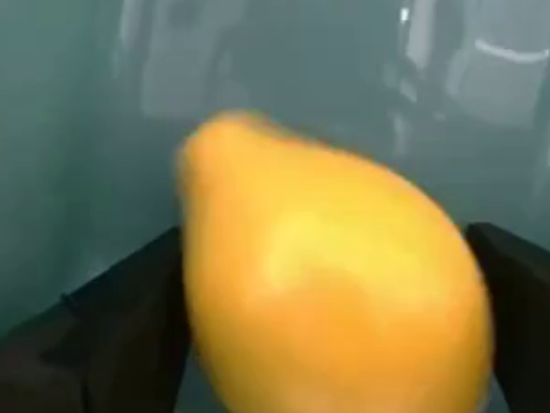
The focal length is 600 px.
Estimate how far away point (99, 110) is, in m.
0.114
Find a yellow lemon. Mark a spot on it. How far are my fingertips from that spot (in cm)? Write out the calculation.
Where the fingertips would meet: at (330, 248), depth: about 10.9 cm
Yellow lemon: at (335, 309), depth: about 8.5 cm
Ahead = object depth - fingertip depth = 8.5 - 10.9 = -2.4 cm
Right of the fingertips: about -0.2 cm
Down from the fingertips: about 0.5 cm
Total distance = sqrt(ahead^2 + right^2 + down^2) = sqrt((-2.4)^2 + (-0.2)^2 + 0.5^2) = 2.5 cm
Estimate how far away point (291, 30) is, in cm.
11.3
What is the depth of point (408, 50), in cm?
11.3
